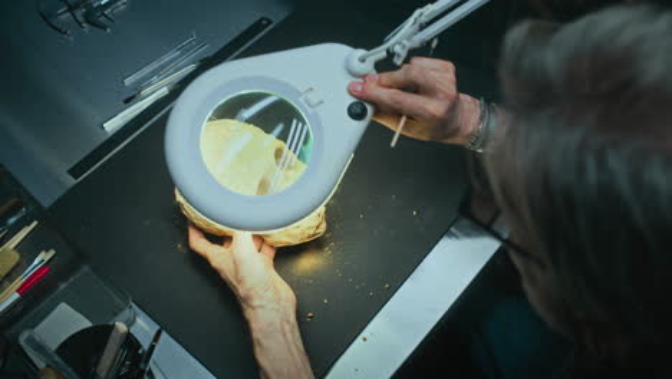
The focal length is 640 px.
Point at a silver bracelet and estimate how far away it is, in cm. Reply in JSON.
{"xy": [480, 129], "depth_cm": 80.3}
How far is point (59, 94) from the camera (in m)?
0.83
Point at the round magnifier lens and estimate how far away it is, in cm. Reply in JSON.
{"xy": [256, 142], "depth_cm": 69.2}
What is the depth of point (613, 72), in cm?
48.2
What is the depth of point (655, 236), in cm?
48.1
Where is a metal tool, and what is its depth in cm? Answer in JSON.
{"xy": [162, 83], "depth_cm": 83.6}
